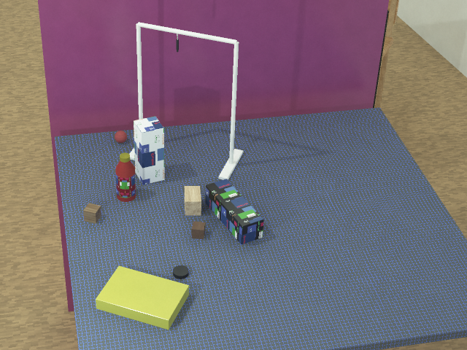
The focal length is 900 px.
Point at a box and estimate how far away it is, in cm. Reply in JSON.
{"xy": [142, 297], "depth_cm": 228.5}
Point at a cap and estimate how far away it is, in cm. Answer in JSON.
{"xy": [180, 272], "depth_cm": 240.0}
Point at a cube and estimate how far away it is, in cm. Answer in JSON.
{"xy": [198, 230], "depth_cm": 251.2}
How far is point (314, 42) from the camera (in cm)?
302.1
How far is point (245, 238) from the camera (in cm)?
251.3
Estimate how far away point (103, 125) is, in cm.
303.3
